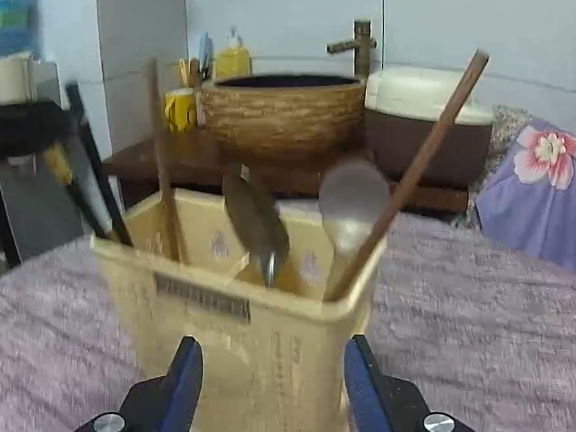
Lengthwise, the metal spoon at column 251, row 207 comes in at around 5.6 cm.
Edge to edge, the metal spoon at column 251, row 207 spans 2.3 cm.
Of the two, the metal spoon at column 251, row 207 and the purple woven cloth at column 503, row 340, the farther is the purple woven cloth.
